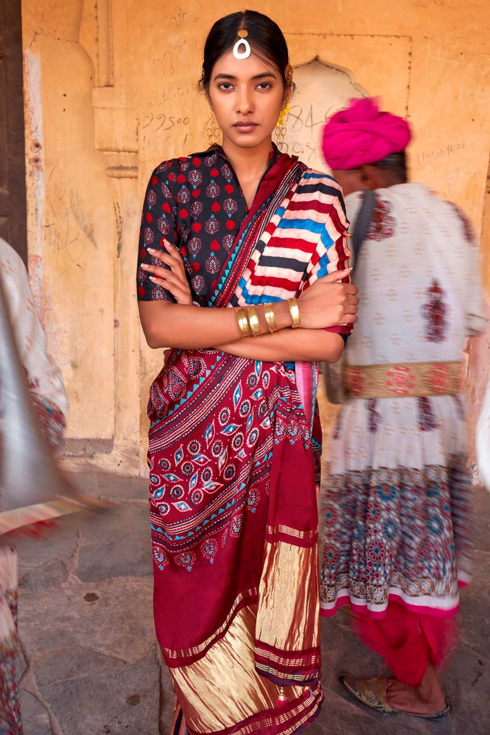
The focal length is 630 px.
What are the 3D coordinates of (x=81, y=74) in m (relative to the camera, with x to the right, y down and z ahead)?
(-0.91, -1.63, 3.54)

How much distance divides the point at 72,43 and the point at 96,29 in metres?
0.20

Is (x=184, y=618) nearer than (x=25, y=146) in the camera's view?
Yes

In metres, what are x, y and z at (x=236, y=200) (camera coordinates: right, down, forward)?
(-0.02, -0.45, 1.69)

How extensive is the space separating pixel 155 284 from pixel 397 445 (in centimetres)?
88

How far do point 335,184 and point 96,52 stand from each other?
232 cm

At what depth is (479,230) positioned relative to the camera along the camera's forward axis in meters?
3.54

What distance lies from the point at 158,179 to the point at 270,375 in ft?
1.97

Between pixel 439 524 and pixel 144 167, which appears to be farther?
pixel 144 167

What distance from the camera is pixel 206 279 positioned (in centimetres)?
169

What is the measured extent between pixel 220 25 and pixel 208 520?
4.19ft

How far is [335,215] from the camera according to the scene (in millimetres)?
1662

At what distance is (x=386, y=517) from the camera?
1966 millimetres

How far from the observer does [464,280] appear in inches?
73.8

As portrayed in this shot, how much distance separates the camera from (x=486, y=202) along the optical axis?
3547mm

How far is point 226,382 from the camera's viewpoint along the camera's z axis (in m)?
1.69

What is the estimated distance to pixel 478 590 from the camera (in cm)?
271

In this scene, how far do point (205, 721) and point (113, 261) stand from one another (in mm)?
2625

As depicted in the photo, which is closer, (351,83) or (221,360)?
(221,360)

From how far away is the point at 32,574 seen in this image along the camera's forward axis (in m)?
2.76

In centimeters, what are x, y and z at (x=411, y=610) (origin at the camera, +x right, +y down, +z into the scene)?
(52, 76, 197)
